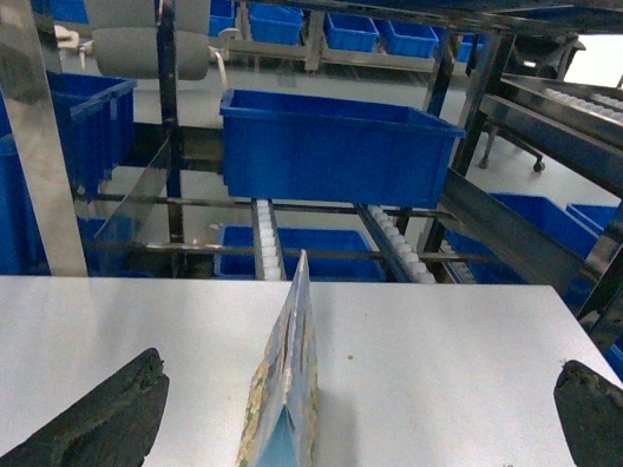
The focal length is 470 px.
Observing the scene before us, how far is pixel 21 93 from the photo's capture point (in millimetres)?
384

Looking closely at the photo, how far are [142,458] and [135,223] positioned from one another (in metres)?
0.742

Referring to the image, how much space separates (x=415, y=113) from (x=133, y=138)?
0.649m

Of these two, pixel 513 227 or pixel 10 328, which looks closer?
pixel 10 328

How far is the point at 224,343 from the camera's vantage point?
44.3 centimetres

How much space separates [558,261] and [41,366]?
2.327 feet

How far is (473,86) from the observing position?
1104 millimetres

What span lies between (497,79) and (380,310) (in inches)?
31.07

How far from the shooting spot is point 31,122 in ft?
1.304

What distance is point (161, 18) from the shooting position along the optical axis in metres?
1.004

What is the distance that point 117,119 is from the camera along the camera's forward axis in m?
0.965

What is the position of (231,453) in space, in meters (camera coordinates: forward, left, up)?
(0.350, 0.060, -0.167)

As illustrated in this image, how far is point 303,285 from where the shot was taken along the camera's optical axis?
1.018 feet

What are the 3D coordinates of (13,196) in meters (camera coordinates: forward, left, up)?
(0.515, 0.320, 0.040)

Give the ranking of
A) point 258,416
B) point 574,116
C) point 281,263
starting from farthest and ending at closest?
1. point 574,116
2. point 281,263
3. point 258,416

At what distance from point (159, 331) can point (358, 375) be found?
7.49 inches

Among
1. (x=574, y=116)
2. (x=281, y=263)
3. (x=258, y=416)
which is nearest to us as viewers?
(x=258, y=416)

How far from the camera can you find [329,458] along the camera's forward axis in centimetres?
35.2

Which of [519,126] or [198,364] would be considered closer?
[198,364]

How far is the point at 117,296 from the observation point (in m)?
0.474

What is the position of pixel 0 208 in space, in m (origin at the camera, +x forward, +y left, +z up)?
(0.509, 0.331, 0.027)

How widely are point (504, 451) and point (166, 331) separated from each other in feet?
1.034

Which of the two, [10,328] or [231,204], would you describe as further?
[231,204]
